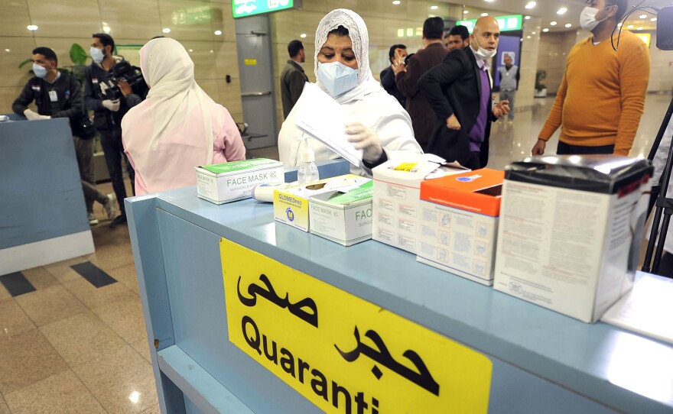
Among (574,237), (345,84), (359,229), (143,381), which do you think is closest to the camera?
(574,237)

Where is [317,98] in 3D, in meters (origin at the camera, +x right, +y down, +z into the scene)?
(-0.05, -0.29, 1.18)

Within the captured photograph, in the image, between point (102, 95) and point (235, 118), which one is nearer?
point (102, 95)

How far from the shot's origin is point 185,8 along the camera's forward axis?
22.0 feet

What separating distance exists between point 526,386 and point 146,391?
193 centimetres

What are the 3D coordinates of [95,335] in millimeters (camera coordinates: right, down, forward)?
(-1342, 719, 2443)

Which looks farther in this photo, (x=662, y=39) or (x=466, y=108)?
(x=466, y=108)

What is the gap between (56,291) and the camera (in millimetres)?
2990

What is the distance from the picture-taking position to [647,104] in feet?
49.7

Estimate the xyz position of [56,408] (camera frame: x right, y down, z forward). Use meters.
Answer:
(-1.22, 0.88, 1.92)

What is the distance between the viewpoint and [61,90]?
432 cm

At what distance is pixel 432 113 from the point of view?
3.47 m

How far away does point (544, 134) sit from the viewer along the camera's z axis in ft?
8.94

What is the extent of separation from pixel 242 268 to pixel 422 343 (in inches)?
18.9

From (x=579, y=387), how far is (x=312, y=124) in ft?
2.56

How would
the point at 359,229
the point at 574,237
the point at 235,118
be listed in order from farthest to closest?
1. the point at 235,118
2. the point at 359,229
3. the point at 574,237

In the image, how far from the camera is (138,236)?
124 cm

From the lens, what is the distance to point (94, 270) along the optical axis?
3314 millimetres

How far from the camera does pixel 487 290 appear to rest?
667 mm

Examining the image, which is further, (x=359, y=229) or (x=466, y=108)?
(x=466, y=108)

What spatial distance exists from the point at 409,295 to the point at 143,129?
1819mm

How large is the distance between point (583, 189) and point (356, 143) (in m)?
0.77

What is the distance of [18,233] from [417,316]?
365cm
